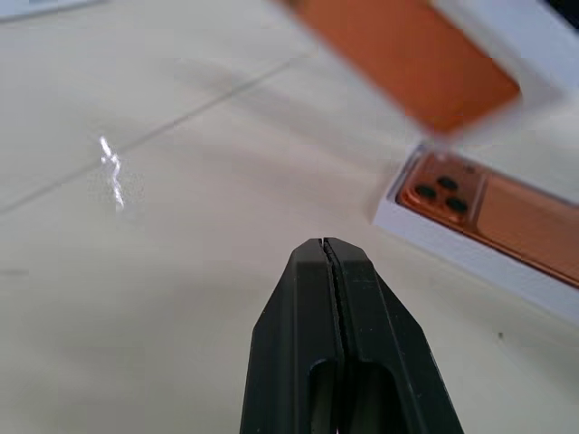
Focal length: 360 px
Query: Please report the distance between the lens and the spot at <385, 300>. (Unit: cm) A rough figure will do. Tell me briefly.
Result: Around 7 centimeters.
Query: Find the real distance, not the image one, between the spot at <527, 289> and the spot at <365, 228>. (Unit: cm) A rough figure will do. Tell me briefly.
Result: The distance is about 8 centimeters.
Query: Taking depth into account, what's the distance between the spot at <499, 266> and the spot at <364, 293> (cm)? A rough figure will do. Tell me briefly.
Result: roughly 14 centimeters
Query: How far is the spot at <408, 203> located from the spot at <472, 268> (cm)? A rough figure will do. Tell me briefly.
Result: They're about 4 centimeters apart.
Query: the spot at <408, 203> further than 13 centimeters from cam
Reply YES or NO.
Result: YES
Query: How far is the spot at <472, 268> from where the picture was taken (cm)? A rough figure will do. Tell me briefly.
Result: The depth is 18 centimeters.
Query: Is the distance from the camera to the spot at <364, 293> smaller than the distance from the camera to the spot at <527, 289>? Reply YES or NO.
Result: YES
